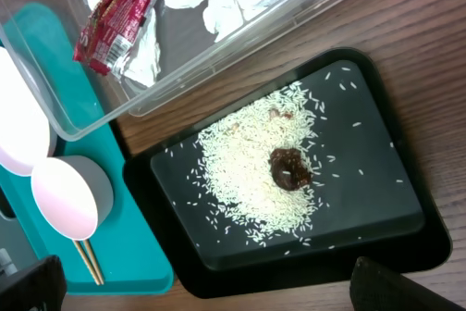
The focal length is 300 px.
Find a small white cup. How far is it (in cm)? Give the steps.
Position in the image: (76, 206)
Edge pixels: (41, 161), (101, 222)
Size in pixels = sqrt((101 - 41)^2 + (222 - 161)^2) = 86 px
Real size: about 11.4 cm
Distance = focal length * real size / size in pixels = 300 * 11.4 / 86 = 39.8 cm
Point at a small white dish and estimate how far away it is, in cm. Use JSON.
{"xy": [18, 136], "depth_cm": 45.9}
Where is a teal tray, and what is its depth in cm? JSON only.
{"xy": [133, 262], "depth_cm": 45.0}
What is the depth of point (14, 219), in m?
0.533
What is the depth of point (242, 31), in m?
0.175
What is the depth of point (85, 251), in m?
0.491
